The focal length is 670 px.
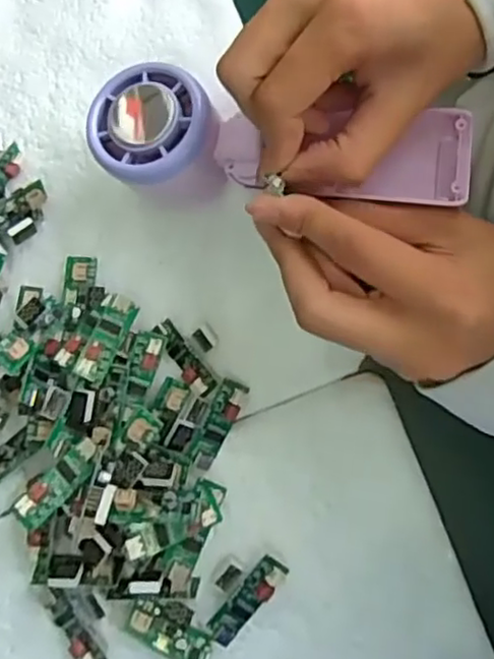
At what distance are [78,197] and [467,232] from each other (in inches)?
7.57

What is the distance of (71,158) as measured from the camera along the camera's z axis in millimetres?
343

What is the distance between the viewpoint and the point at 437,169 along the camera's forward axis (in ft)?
0.890

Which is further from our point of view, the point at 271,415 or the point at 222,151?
the point at 271,415

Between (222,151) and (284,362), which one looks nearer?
(222,151)

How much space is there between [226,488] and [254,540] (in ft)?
0.080

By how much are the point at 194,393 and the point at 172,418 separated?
1.5cm

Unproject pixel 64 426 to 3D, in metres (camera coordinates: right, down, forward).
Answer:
(-0.081, 0.039, 0.325)

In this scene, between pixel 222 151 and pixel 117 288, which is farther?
pixel 117 288

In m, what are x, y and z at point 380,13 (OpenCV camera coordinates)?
(0.047, -0.111, 0.216)

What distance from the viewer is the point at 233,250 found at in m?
0.333

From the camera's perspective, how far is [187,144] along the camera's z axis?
11.12 inches

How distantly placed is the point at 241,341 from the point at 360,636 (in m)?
0.133

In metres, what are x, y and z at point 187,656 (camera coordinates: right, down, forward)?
(-0.024, 0.130, 0.331)

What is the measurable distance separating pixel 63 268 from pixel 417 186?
17.9 cm

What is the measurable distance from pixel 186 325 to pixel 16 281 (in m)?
0.089

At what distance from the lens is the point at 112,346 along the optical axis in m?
0.324

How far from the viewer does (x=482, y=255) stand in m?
0.267

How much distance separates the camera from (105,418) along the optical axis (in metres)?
0.325

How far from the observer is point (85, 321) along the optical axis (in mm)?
330

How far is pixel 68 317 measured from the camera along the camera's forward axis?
33.4cm
